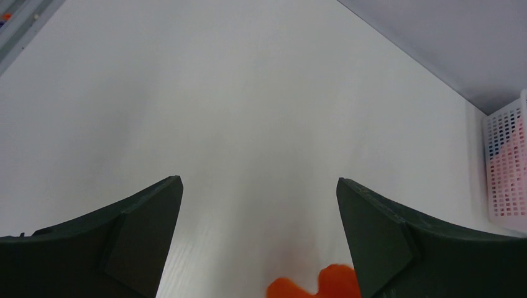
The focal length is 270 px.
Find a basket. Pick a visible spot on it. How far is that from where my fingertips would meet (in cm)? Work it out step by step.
Where the fingertips would meet: pixel (257, 182), depth ≈ 14.9 cm
Basket: pixel (507, 162), depth ≈ 60.8 cm
Forward = object depth − fingertip depth = 60.8 − 14.9 = 45.9 cm
Right of the fingertips ≈ 56.2 cm
Down from the fingertips ≈ 1.2 cm
Total distance = √(forward² + right² + down²) = √(45.9² + 56.2² + 1.2²) = 72.6 cm
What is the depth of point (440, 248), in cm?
6.3
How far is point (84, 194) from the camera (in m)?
0.304
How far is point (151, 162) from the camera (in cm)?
34.2
